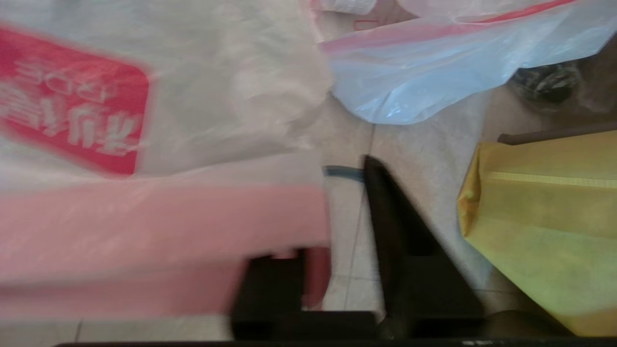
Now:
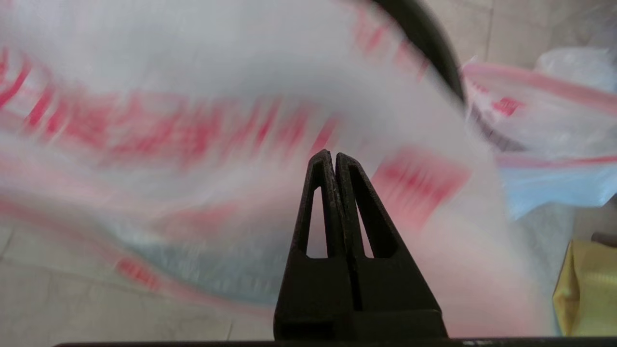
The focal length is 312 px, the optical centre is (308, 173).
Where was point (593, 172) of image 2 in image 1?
[499, 39]
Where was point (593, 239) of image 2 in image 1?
[499, 140]
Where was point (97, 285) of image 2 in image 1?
out of view
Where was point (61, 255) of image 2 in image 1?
out of view
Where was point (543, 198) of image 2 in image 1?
[448, 87]
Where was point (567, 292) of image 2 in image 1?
[470, 194]
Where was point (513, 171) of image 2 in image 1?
[413, 47]
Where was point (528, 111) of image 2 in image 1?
out of view
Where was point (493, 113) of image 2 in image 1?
out of view
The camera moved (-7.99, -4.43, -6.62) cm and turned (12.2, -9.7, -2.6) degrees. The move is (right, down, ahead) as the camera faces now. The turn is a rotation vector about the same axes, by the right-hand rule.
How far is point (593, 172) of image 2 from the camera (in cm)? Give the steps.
Same point in image 1: (499, 39)
Lens distortion: small
Corrected for the turn = (499, 39) rotated by (-12.2, 9.7, 2.6) degrees = (569, 111)
Disparity in y = 111 − 172 = -61 px
Pixels from centre = 111 − 173 = -62 px
Depth = (focal length × move down − pixels from centre × move ahead) ÷ disparity = (312 × (-4.43) − (-62) × (-6.62)) ÷ (-61) = (-1382.16 − 410.44) ÷ (-61) = -1792.6 ÷ (-61) = 29.4 cm
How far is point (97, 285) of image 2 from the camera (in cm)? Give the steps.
Same point in image 1: out of view, so can't triangulate
Estimated depth ≈ 40.1 cm
